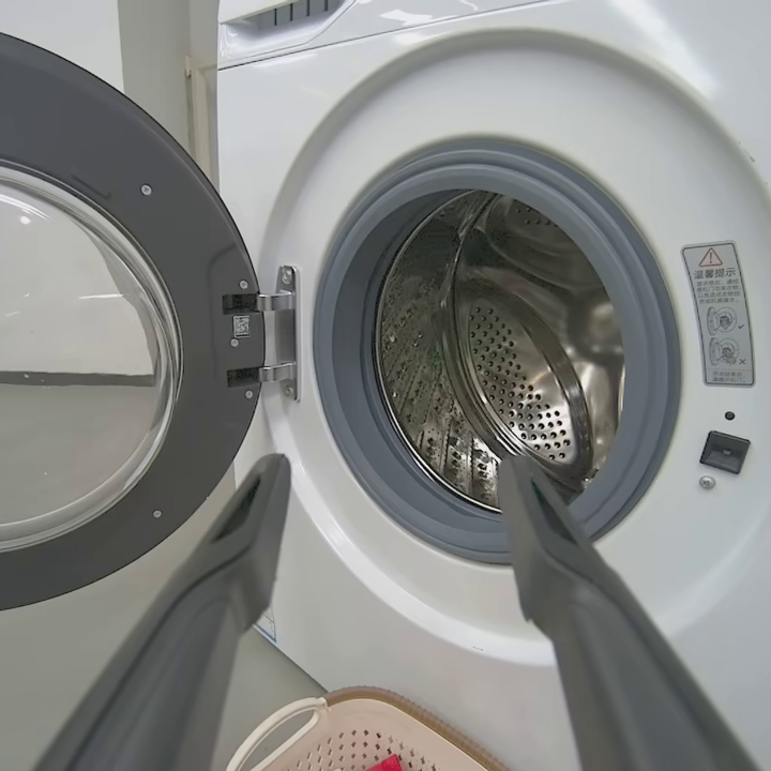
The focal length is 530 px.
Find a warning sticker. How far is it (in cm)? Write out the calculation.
Location: (719, 314)
Endpoints: (709, 245), (732, 385)
Size in the image = √((732 - 709)² + (385 - 245)²) = 142 px
Physical size ≈ 7.9 cm
Depth = focal length · physical size / size in the image = 530 · 7.9 / 142 = 29.5 cm
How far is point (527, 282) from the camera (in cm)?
71.2
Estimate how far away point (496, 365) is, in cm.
75.3
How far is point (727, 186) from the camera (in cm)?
26.5
